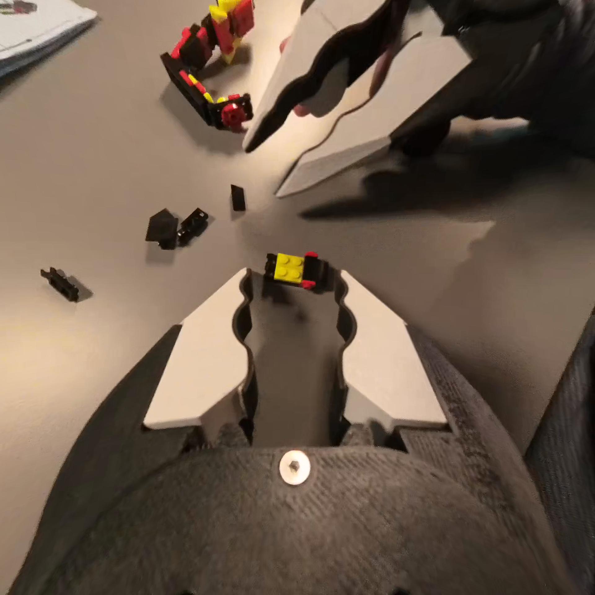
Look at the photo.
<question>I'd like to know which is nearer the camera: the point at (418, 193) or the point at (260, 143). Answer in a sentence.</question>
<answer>Between the point at (418, 193) and the point at (260, 143), the lens is nearest to the point at (260, 143).</answer>
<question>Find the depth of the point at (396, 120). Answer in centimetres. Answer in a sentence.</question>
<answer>The point at (396, 120) has a depth from the camera of 12 cm.</answer>
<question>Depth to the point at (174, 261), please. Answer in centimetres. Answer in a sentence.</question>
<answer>The z-distance from the camera to the point at (174, 261) is 15 cm.</answer>
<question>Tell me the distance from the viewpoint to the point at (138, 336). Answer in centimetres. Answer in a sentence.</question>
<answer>The estimated depth of the point at (138, 336) from the camera is 14 cm.</answer>
